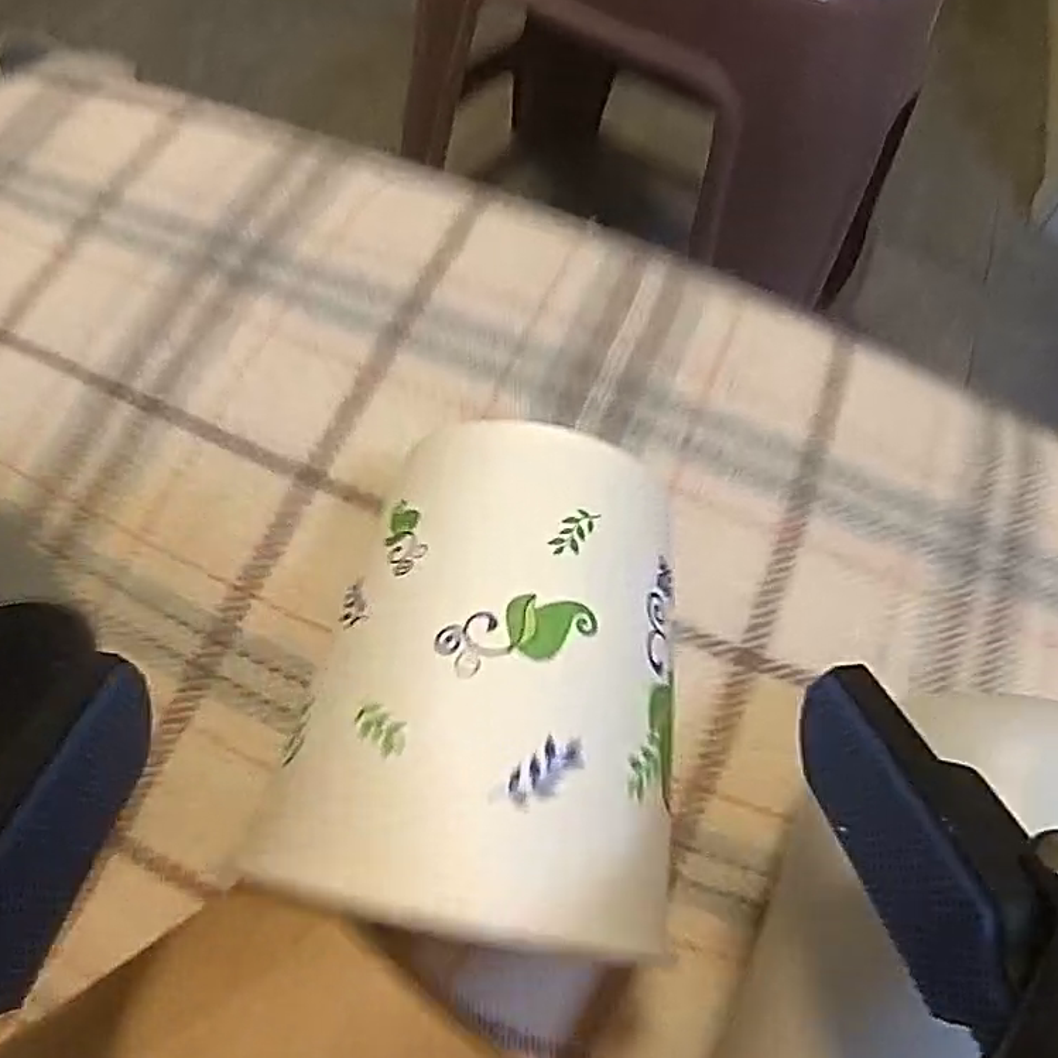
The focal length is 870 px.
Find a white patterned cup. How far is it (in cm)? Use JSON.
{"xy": [475, 780], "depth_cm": 10.7}
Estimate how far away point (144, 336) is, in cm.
21.5
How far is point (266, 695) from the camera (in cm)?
17.3
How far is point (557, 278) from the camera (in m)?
0.224
